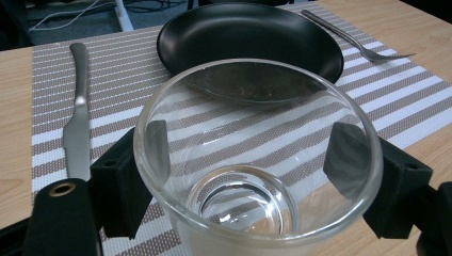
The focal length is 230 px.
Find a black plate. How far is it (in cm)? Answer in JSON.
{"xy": [251, 36], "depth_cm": 31.0}
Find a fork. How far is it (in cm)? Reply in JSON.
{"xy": [360, 46], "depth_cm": 32.7}
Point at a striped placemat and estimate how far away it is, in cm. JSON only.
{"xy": [405, 101], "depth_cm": 26.0}
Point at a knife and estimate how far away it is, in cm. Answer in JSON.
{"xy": [77, 122], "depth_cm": 20.6}
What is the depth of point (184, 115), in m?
0.104
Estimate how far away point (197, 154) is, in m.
0.126
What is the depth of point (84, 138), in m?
0.196
